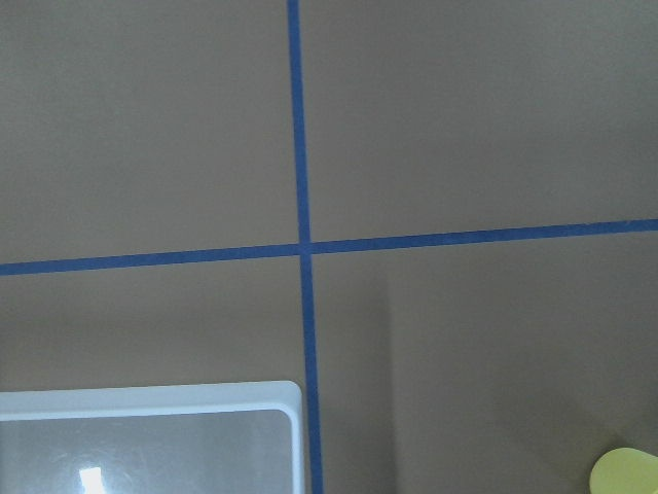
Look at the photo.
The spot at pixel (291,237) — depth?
I'd estimate 0.404 m.

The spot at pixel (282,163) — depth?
I'd estimate 0.407 m.

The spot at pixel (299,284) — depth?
I'd estimate 0.402 m.

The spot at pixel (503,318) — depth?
I'd estimate 0.393 m.

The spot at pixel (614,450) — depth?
I'd estimate 0.382 m.

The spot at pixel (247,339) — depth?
I'd estimate 0.402 m.

